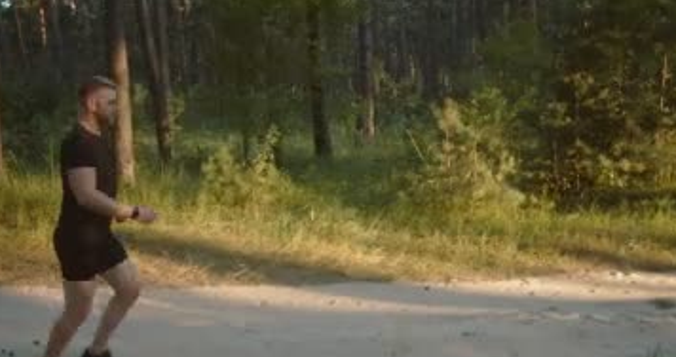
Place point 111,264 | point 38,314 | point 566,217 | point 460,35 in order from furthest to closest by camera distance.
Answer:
point 460,35 > point 566,217 > point 38,314 > point 111,264

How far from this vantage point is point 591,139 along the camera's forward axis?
44.5 ft

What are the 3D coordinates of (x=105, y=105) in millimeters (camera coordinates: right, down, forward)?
(-1449, -455, 5434)

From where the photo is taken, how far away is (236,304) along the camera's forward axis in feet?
26.3

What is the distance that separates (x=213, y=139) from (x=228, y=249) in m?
12.6

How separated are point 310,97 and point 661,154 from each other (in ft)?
24.7

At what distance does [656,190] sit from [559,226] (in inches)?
115

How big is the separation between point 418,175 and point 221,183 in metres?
2.89

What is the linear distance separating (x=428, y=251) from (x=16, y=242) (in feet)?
15.1

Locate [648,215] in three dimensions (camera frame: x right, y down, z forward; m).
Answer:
(4.60, 0.55, 12.44)

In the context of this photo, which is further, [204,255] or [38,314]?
[204,255]

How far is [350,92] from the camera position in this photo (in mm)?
25340

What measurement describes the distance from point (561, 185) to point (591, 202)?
1.84ft

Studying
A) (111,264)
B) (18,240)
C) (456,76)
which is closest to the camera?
(111,264)

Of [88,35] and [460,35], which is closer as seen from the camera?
[460,35]

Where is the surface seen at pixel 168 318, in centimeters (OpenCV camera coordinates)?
(-149, 123, 754)

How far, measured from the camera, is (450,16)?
49.5m

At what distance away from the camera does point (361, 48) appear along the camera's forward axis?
22.9 m

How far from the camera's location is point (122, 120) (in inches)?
534

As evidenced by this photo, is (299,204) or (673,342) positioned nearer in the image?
(673,342)

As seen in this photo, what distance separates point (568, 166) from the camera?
538 inches

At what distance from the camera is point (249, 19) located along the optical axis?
54.5 ft

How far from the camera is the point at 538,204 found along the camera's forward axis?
12970 millimetres
